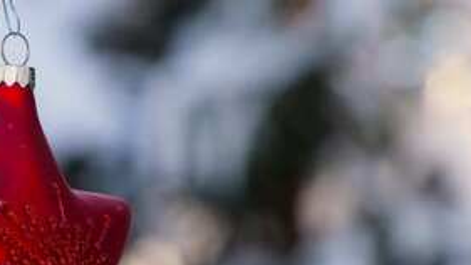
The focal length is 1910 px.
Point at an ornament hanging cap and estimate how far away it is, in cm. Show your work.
Pixel: (15, 66)
Edges: (14, 31), (14, 84)
Size in pixels = 84 - 31 = 53 px
Physical size: about 1.4 cm
Depth = focal length * physical size / size in pixels = 1910 * 1.4 / 53 = 50.5 cm
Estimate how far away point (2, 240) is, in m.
0.480
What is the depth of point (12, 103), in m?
0.501
